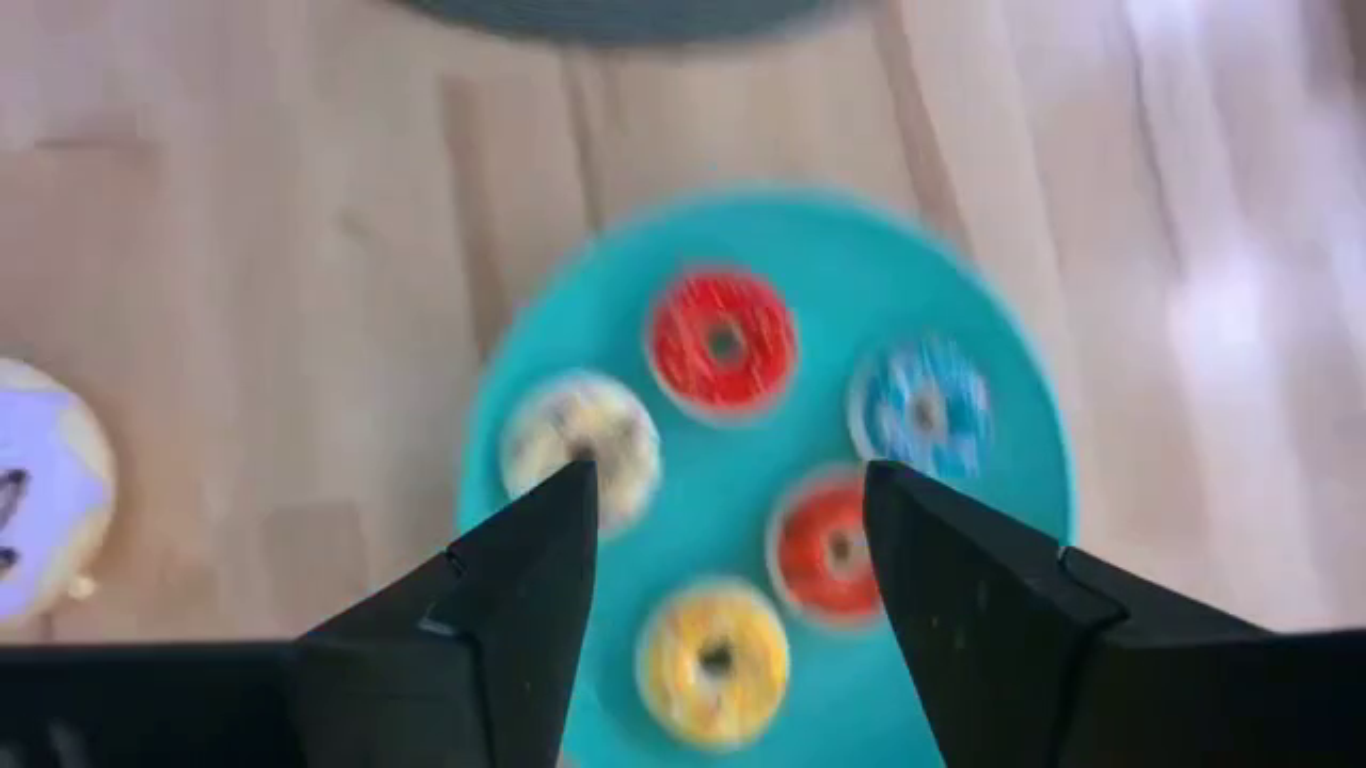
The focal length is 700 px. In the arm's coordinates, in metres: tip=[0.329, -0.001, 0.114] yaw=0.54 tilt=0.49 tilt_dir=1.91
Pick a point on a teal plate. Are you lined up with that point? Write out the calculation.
Teal plate: pixel (876, 284)
Going straight down, the gripper lands at: (671, 478)
Error right in the picture ≈ 0.067 m
Error up in the picture ≈ 0.066 m
Picture right, in the arm's axes = (cos(yaw), sin(yaw)) = (cos(0.54), sin(0.54)) = (0.858, 0.514)
Picture up, in the arm's axes = (-sin(yaw), cos(yaw)) = (-0.514, 0.858)
Move = error right × picture right + error up × picture up = 0.067 × (0.858, 0.514) + 0.066 × (-0.514, 0.858) = (0.024, 0.091) m
Goal = tip + move = (0.329, -0.001) + (0.024, 0.091) = (0.353, 0.090) m
Length of the move = √(0.024² + 0.091²) = 0.094 m
Lined up (within 0.02 m)? 0.094 ≥ 0.02, so no
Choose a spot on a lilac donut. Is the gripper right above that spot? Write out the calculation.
Lilac donut: pixel (54, 444)
Going straight down, the gripper lands at: (671, 478)
Error right in the picture ≈ -0.170 m
Error up in the picture ≈ 0.010 m
Picture right, in the arm's axes = (cos(yaw), sin(yaw)) = (cos(0.54), sin(0.54)) = (0.858, 0.514)
Picture up, in the arm's axes = (-sin(yaw), cos(yaw)) = (-0.514, 0.858)
Move = error right × picture right + error up × picture up = -0.170 × (0.858, 0.514) + 0.010 × (-0.514, 0.858) = (-0.151, -0.079) m
Goal = tip + move = (0.329, -0.001) + (-0.151, -0.079) = (0.178, -0.080) m
Length of the move = √((-0.151)² + (-0.079)²) = 0.170 m
Lined up (within 0.02 m)? 0.170 ≥ 0.02, so no
